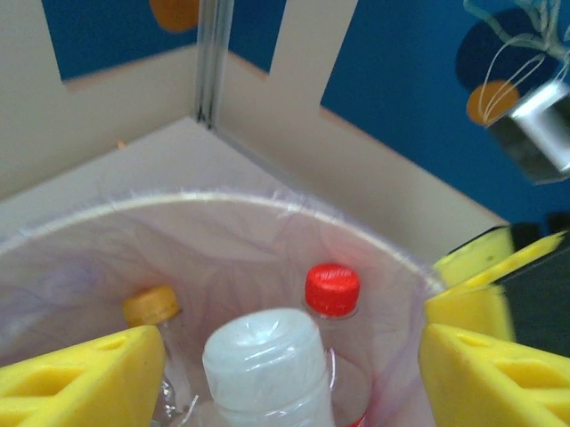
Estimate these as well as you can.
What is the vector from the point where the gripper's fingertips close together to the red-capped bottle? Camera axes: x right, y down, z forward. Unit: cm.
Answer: [2.4, 0.4, 9.4]
